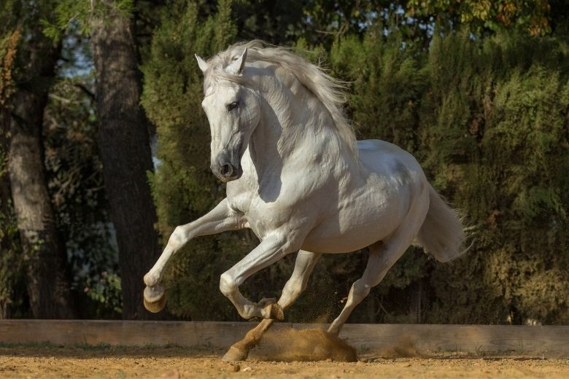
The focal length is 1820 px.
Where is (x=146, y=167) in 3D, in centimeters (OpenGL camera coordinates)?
(-152, 25, -2012)

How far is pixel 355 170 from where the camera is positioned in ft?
40.8

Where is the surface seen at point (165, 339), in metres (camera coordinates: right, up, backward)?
(-1.04, -1.31, -15.89)

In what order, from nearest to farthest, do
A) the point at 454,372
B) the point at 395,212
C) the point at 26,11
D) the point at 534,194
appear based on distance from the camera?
the point at 454,372 < the point at 395,212 < the point at 534,194 < the point at 26,11

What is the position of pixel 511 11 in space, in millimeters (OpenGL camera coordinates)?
(2398, 1888, -19266)

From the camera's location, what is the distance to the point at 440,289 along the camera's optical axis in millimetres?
18344

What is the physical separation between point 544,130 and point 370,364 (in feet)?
20.3

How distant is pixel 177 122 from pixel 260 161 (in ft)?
20.8

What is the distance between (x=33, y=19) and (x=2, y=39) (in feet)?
10.5

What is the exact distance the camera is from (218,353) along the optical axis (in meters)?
15.1

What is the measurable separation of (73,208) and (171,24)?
19.1 ft

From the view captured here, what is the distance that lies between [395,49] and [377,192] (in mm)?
5838

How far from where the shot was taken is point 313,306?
17828 mm

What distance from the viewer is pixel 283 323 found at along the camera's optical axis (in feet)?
52.5

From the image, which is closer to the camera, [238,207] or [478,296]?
[238,207]

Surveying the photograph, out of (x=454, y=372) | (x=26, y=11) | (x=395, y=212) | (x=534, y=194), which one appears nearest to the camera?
(x=454, y=372)

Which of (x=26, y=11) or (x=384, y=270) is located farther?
(x=26, y=11)

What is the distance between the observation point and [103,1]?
18969 mm

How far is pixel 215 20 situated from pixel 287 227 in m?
7.26

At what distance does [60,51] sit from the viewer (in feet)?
76.3

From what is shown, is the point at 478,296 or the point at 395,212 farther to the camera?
the point at 478,296

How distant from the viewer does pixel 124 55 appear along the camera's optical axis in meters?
20.1

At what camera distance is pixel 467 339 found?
1600 centimetres
